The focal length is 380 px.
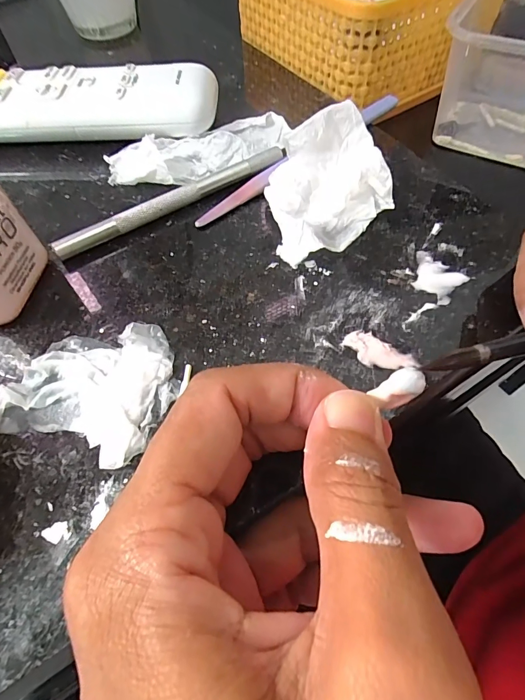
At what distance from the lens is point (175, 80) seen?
0.643ft

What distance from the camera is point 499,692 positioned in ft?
0.776

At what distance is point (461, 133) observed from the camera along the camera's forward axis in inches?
9.09

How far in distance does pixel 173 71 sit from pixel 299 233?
0.411 feet

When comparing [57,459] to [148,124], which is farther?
[148,124]

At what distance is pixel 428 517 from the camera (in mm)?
100

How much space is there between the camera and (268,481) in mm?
114

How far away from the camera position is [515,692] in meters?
0.233

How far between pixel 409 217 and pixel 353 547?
14.9 cm

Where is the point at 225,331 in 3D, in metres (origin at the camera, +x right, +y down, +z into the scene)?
(-0.014, -0.007, 0.142)

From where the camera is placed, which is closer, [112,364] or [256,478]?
[256,478]

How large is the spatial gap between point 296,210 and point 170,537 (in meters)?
0.138

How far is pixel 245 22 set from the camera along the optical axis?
26.2 centimetres

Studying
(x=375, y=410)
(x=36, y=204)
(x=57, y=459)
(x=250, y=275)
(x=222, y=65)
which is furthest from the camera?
(x=222, y=65)

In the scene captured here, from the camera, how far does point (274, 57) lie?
0.256 meters

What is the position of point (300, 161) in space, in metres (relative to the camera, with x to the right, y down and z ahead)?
(0.017, -0.085, 0.171)

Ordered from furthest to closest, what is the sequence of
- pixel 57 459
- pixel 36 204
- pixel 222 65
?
pixel 222 65 > pixel 36 204 > pixel 57 459

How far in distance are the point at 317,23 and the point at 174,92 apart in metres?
0.093

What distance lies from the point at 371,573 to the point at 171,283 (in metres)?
0.126

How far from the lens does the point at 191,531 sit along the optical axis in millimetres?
73

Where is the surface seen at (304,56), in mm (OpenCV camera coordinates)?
(26, -181, 234)

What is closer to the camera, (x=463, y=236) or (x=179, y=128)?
(x=463, y=236)

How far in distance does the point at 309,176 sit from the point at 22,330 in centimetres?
13.5
